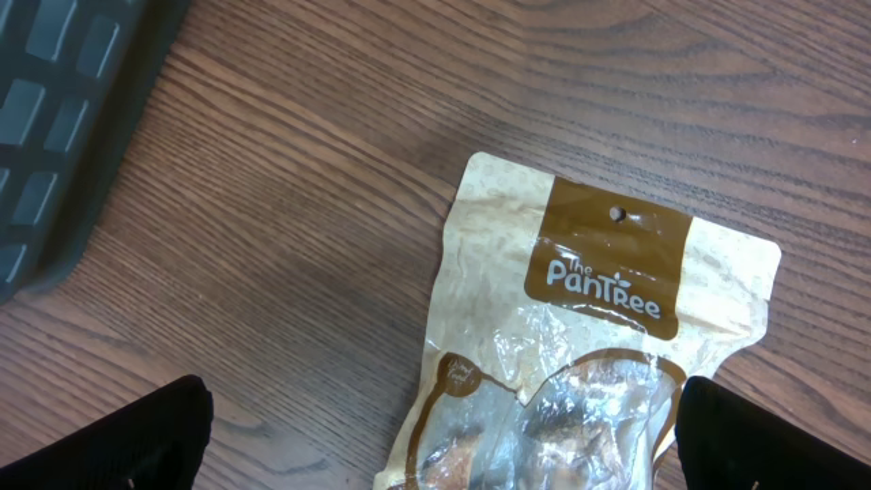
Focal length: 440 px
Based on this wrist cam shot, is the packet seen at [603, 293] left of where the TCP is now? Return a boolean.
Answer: false
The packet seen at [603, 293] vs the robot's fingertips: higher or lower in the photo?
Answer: higher
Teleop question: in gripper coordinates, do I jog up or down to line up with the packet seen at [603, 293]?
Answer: down
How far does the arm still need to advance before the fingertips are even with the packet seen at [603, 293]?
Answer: 9.8 cm
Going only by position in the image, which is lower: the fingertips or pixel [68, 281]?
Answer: the fingertips
